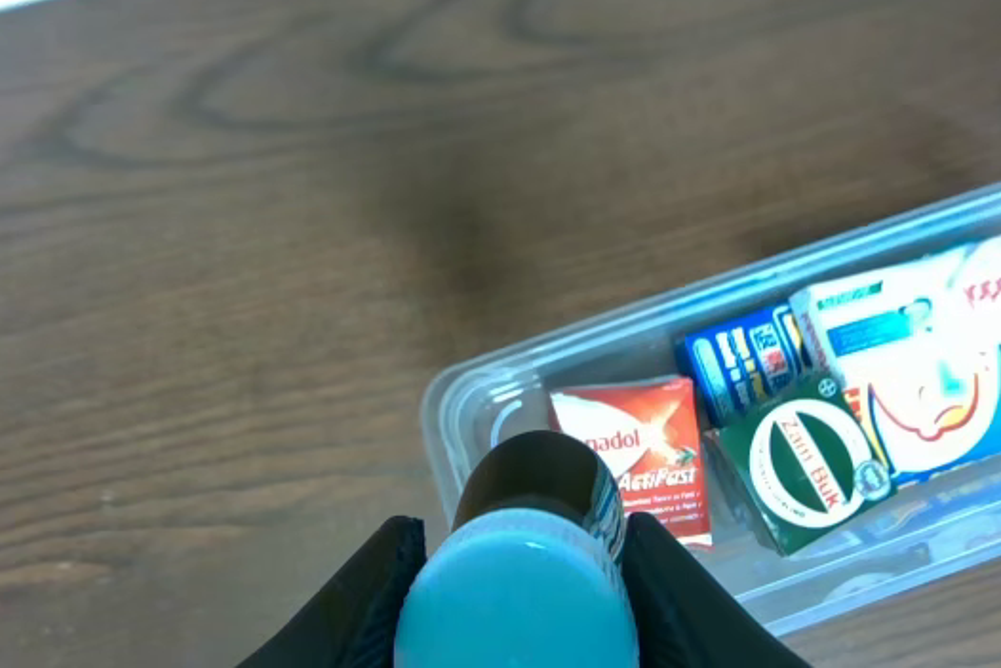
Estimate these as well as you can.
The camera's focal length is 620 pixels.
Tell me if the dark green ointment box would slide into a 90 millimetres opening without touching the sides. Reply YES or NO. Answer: YES
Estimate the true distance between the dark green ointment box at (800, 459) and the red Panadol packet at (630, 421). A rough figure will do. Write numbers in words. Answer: seventy-six millimetres
